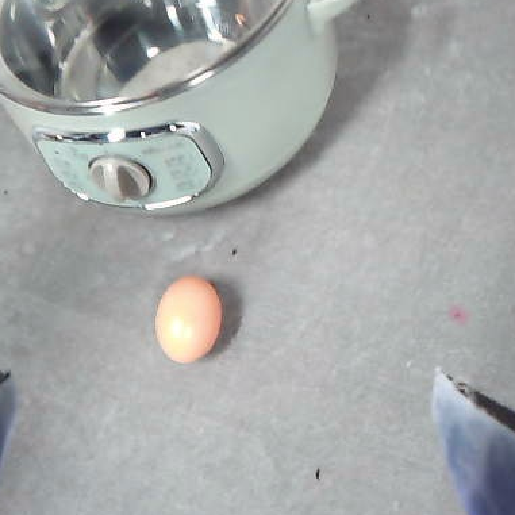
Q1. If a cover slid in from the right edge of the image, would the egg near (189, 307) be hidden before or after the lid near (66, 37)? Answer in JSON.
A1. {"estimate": "before"}

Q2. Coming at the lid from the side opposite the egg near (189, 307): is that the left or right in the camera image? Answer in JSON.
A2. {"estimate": "left"}

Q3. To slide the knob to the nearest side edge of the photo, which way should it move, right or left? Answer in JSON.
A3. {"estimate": "left"}

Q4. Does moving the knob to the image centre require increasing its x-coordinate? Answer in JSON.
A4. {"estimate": "yes"}

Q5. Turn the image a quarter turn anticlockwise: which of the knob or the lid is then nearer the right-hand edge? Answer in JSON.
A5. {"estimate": "the knob"}

